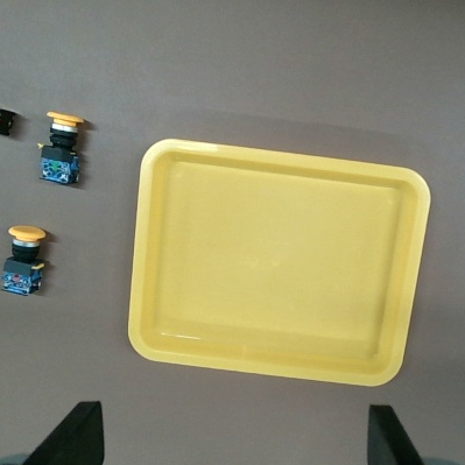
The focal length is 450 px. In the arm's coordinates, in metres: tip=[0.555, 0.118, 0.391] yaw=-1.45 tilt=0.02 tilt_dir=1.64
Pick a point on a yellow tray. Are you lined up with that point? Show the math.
Yellow tray: at (276, 260)
Going straight down, the gripper lands at: (265, 263)
Offset right in the image ≈ 0.015 m
Offset up in the image ≈ 0.003 m
Image right, in the arm's axes = (cos(yaw), sin(yaw)) = (cos(-1.45), sin(-1.45)) = (0.121, -0.993)
Image up, in the arm's axes = (-sin(yaw), cos(yaw)) = (0.993, 0.121)
Move = offset right × image right + offset up × image up = 0.015 × (0.121, -0.993) + 0.003 × (0.993, 0.121) = (0.005, -0.015) m
Goal = tip + move = (0.555, 0.118) + (0.005, -0.015) = (0.560, 0.103) m
Distance to move = √(0.005² + (-0.015)²) = 0.016 m
Lined up (within 0.02 m)? 0.016 < 0.02, so yes
